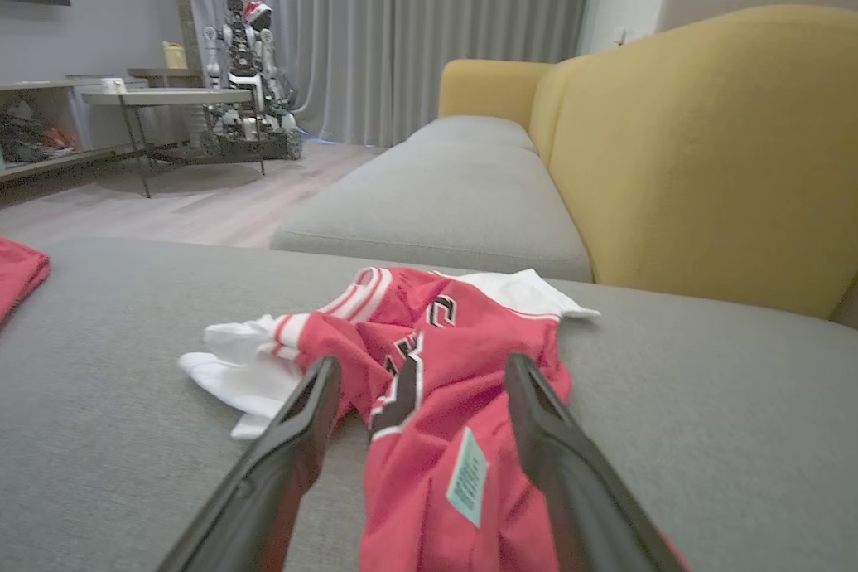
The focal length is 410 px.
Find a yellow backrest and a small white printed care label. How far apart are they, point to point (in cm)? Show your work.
Yellow backrest: pixel (744, 125), depth ≈ 46.1 cm
Small white printed care label: pixel (471, 465), depth ≈ 16.6 cm
Offset in the image plane ≈ 46.5 cm
Depth offset = 46.1 − 16.6 = 29.5 cm
Distance = √(offset in the image plane² + depth offset²) = √(46.5² + 29.5²) = 55.1 cm
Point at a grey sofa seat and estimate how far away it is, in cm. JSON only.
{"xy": [763, 419], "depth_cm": 27.3}
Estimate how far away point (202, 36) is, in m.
3.002
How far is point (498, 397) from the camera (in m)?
0.217
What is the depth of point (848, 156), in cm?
45.0
